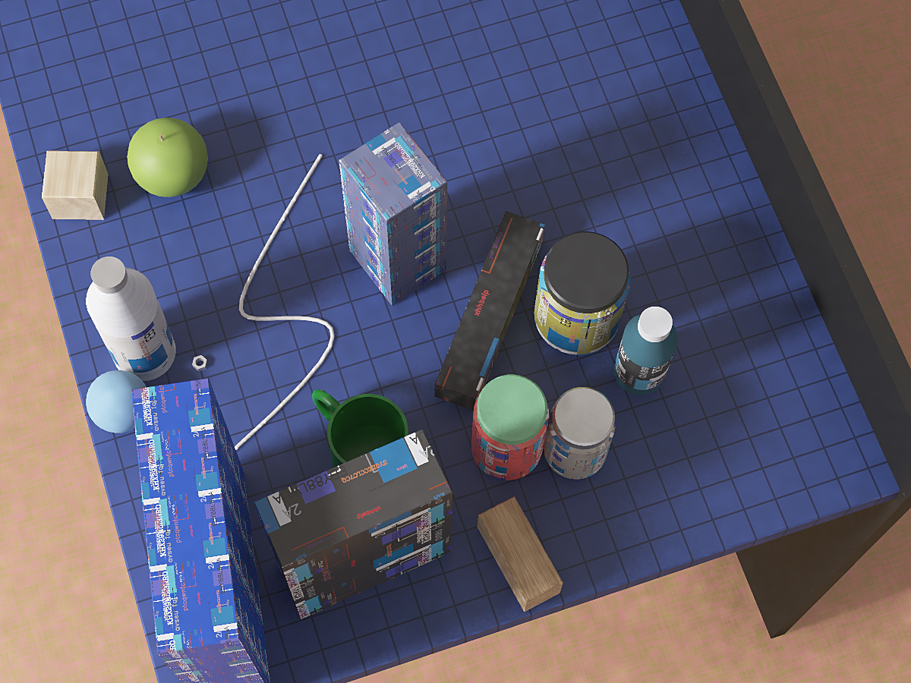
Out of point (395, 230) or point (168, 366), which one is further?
point (168, 366)

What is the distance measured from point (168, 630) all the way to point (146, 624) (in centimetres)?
27.9

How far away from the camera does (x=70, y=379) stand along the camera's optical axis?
2326 millimetres

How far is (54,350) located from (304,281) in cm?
81.1

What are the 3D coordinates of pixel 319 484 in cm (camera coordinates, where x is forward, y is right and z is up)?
(136.2, -11.2, -11.8)

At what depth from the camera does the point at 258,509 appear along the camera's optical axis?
4.442ft

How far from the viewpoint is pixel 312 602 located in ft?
4.89

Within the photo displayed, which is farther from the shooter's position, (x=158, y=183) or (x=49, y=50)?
(x=49, y=50)

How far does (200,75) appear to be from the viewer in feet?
5.69

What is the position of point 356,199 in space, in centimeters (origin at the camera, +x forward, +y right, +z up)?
(151.0, -9.0, 12.9)

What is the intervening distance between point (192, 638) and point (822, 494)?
0.64 metres

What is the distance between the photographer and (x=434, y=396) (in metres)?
1.61

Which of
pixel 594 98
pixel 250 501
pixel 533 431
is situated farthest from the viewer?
pixel 594 98

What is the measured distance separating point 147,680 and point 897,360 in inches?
44.38

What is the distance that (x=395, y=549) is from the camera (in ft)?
4.75

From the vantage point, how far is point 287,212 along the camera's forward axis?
167.3cm

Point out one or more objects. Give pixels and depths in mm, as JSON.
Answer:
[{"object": "bottle", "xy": [646, 351], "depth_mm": 1519}]

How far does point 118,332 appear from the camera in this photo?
148.9 cm
